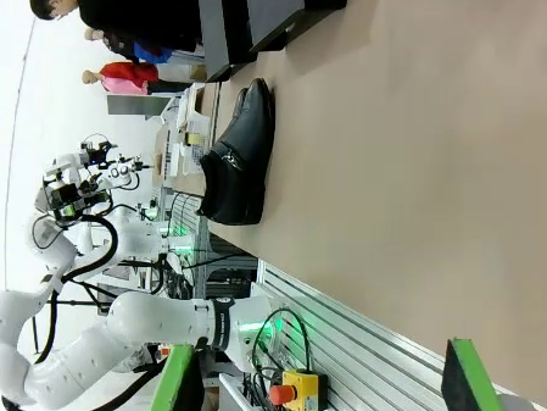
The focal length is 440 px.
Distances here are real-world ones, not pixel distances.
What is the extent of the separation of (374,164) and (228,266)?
1.649 m

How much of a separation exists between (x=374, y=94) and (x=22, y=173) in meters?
4.811

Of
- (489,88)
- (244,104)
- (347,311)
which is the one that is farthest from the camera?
(244,104)

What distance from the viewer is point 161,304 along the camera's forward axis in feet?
3.148

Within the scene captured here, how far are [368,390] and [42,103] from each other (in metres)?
4.969

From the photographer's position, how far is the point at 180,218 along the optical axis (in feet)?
8.467

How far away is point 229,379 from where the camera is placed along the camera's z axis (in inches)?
47.74

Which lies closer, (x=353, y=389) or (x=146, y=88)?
(x=353, y=389)

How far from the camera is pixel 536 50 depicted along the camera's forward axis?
0.879 ft

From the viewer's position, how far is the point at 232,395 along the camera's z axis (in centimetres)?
113.2

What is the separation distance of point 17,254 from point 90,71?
2.206 meters

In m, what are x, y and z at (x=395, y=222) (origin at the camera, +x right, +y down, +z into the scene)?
(0.119, 0.016, 0.421)

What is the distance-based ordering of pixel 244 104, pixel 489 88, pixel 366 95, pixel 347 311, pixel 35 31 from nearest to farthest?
pixel 489 88 < pixel 366 95 < pixel 347 311 < pixel 244 104 < pixel 35 31

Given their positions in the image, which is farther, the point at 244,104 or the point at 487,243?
the point at 244,104

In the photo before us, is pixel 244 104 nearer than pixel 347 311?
No

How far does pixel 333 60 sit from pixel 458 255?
347 mm

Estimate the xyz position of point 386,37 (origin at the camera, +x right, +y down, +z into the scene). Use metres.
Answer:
(0.124, -0.190, 0.458)

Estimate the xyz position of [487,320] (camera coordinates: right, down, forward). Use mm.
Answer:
(160, 85, 296)

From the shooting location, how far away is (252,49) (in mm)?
730

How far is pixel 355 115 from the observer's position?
51.4 centimetres

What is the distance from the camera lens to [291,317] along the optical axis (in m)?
0.954

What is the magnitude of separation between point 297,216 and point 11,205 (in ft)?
15.198

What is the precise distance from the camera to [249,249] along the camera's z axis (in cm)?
84.5
